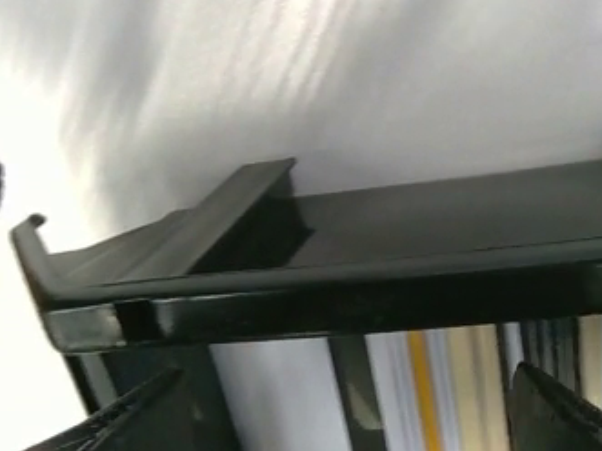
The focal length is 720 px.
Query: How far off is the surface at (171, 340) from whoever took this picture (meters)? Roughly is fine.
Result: Roughly 0.11 m.
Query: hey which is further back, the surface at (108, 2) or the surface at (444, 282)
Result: The surface at (108, 2).
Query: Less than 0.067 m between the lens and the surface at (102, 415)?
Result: No.
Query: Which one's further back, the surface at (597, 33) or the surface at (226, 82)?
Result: The surface at (226, 82).
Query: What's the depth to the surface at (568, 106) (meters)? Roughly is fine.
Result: Roughly 0.16 m.
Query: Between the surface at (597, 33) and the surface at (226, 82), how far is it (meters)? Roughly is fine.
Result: Roughly 0.09 m.
